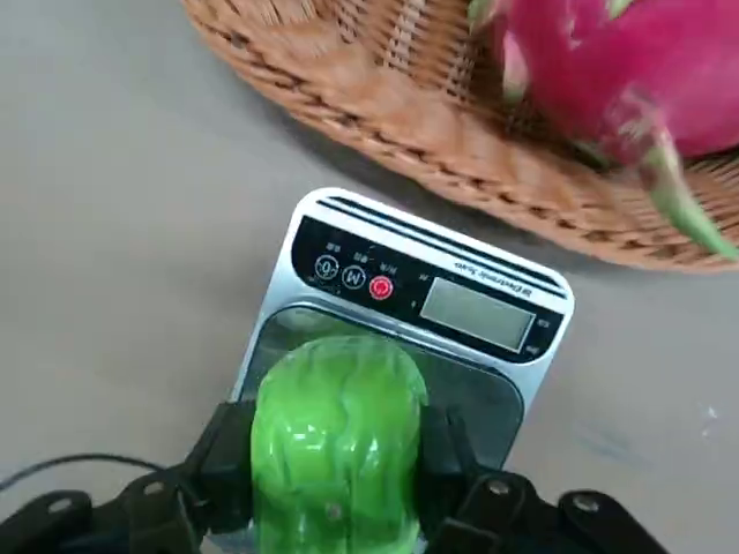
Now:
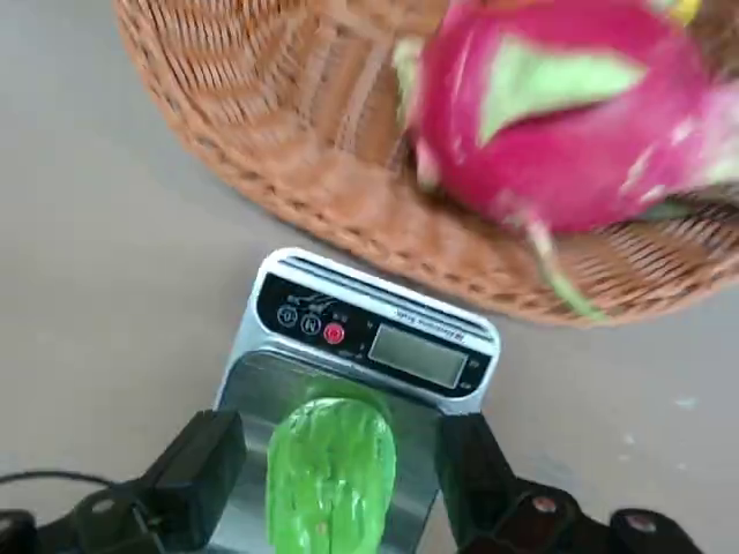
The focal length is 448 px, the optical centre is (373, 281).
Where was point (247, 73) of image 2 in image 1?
out of view
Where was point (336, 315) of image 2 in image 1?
[384, 266]
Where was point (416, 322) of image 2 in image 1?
[477, 274]
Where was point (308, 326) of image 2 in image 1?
[351, 278]
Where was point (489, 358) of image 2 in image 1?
[560, 316]
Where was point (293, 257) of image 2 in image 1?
[334, 198]
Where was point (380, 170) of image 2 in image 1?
[438, 92]
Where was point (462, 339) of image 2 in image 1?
[530, 295]
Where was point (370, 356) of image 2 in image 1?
[422, 314]
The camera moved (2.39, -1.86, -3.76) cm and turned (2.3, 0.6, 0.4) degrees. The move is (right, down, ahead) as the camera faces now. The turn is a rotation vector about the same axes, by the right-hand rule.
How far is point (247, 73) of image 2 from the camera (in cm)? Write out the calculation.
In image 1: out of view, so can't triangulate
Depth ≈ 24.9 cm
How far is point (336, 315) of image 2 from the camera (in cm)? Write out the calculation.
In image 1: (384, 266)
Lens distortion: small
With the camera's turn undone = (384, 266) rotated by (-2.3, -0.6, -0.4) degrees = (379, 284)
Disparity in x = 379 − 336 = 43 px
Pixels from centre = 379 − 373 = 6 px
Depth = (focal length × move right − pixels from centre × move ahead) / disparity = (448 × 2.39 − 6 × (-3.76)) / 43 = (1070.72 − (-22.56)) / 43 = 1093.28 / 43 = 25.4 cm
